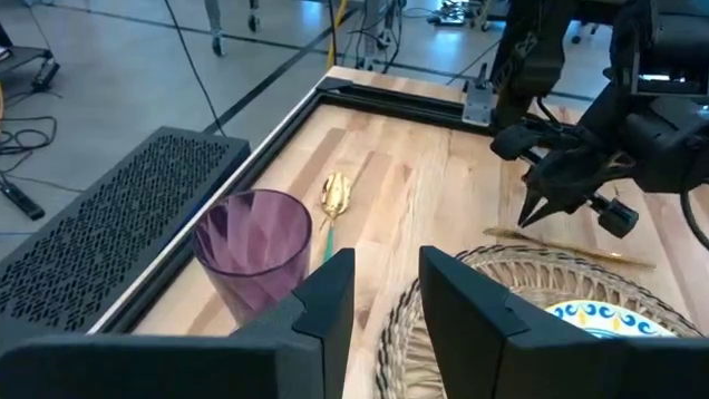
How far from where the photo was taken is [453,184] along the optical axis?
571 millimetres

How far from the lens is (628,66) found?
0.342 m

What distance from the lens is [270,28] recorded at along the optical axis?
10.459ft

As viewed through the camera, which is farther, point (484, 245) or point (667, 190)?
point (484, 245)

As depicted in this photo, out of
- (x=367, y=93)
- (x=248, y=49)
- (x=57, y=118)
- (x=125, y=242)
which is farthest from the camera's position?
(x=248, y=49)

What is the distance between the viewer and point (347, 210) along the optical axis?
52.0 centimetres

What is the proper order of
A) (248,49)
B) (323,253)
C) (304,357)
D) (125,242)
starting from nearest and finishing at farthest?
(304,357), (323,253), (125,242), (248,49)

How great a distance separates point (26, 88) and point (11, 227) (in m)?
1.323

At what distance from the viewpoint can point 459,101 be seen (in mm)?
760

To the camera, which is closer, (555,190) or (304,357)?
(304,357)

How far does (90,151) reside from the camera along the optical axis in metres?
1.802

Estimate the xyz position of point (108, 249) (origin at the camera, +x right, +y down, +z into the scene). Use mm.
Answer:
(-433, 88, 633)

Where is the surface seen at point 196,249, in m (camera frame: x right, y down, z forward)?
(-0.114, 0.036, 0.260)

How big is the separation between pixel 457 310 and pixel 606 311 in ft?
1.354

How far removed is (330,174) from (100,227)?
0.451 meters

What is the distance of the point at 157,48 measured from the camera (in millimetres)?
2768

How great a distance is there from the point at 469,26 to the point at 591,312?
3706 millimetres

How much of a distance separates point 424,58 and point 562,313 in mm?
2837

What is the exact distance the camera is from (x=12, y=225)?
1404mm

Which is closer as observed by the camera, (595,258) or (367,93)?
(595,258)

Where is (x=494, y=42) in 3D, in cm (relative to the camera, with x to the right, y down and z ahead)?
(125.6, -140.5, 322.9)

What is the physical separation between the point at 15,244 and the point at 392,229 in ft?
5.143

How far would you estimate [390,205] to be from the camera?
531 millimetres
